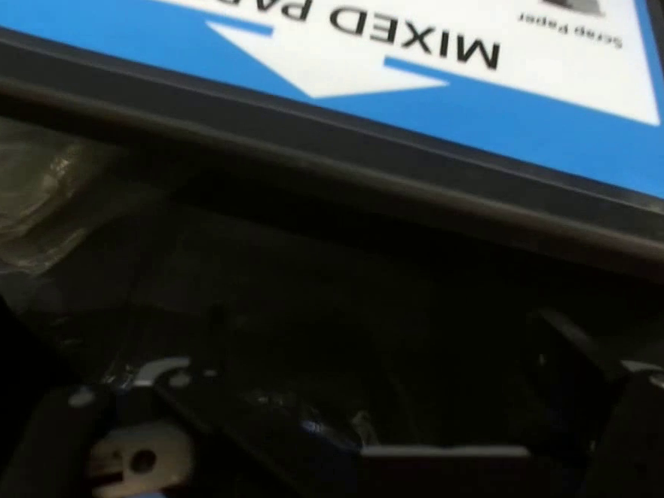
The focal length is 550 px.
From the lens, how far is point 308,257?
599 millimetres

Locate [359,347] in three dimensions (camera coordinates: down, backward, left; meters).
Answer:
(0.100, -0.565, -0.027)

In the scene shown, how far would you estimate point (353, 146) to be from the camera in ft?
0.630

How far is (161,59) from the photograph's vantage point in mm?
196

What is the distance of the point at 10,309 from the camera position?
1.256 ft

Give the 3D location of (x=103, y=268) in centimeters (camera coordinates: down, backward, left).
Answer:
(1.5, -41.0, 17.5)

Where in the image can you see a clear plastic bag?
[17,200]

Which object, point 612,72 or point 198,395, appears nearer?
point 198,395

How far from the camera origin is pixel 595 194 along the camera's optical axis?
0.664ft

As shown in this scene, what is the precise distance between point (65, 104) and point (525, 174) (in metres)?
0.161

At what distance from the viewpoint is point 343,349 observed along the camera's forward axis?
1.845ft

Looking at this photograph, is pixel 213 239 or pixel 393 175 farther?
pixel 213 239

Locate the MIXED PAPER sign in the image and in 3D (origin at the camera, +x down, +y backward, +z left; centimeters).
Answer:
(355,60), at (-7.3, -21.5, -0.9)

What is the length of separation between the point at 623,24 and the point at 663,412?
0.705 feet

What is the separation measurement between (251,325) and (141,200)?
8.28 inches

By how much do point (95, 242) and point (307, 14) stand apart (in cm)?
23.3

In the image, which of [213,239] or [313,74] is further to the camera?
[213,239]

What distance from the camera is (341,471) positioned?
0.273 ft

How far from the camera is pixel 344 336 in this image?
0.569 metres
